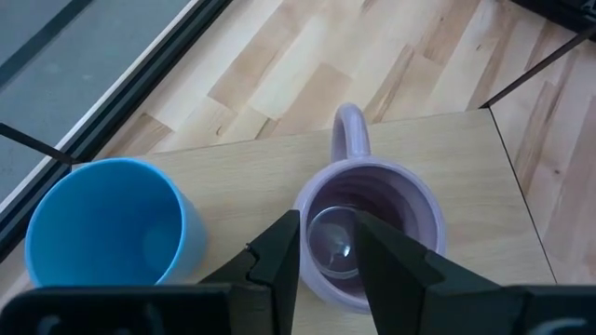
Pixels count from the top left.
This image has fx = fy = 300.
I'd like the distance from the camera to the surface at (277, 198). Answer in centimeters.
Approximately 26.7 cm
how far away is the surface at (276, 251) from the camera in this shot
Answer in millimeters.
Approximately 73 mm
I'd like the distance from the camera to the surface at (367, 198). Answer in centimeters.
Approximately 20.7 cm
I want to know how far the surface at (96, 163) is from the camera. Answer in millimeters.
Approximately 162 mm
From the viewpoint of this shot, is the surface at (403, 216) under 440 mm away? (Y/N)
Y
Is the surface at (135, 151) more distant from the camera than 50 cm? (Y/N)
N
